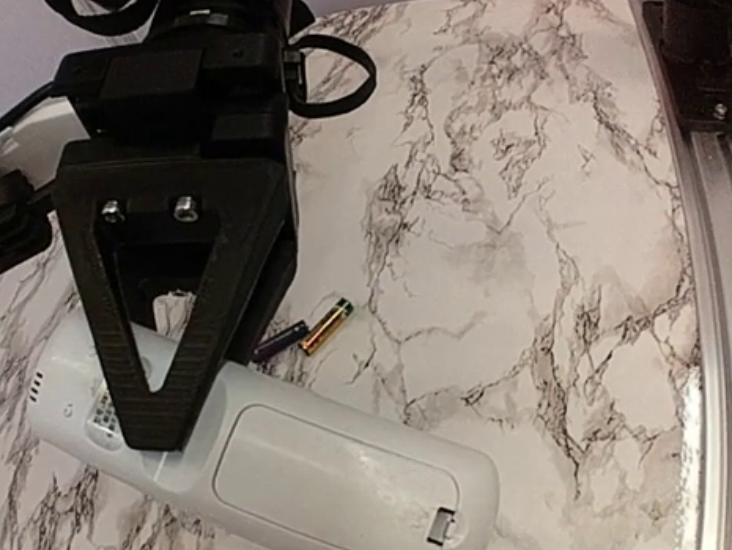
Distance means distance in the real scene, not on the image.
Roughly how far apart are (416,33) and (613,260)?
0.347 metres

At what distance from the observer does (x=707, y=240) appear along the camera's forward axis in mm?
291

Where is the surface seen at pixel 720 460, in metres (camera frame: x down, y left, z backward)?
(0.090, -0.182, -0.218)

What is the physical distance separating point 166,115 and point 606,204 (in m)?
0.294

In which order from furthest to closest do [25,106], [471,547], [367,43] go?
[367,43] → [25,106] → [471,547]

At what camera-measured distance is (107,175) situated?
13.2 cm

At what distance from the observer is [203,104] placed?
0.429 feet

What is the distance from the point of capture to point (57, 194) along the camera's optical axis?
5.14 inches

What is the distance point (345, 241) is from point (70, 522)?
0.947 feet

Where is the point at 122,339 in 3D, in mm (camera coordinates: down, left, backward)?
(16, 63, -127)

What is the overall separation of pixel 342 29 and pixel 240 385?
555mm

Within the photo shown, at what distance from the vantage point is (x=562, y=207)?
13.42 inches

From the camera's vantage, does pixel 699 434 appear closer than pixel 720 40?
Yes

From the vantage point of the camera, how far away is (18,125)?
5.83 inches

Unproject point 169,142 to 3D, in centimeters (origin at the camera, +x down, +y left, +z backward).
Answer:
(-3.7, 5.3, -13.6)

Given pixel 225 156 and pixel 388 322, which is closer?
pixel 225 156

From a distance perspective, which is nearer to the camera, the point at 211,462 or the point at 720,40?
the point at 211,462

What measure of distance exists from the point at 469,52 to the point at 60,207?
0.440m

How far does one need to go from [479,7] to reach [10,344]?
61.1cm

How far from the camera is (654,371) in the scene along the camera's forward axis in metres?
0.258

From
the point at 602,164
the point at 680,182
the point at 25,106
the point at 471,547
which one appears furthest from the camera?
the point at 602,164

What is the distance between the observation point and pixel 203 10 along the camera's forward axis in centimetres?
16.4

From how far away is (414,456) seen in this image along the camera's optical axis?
0.130 m
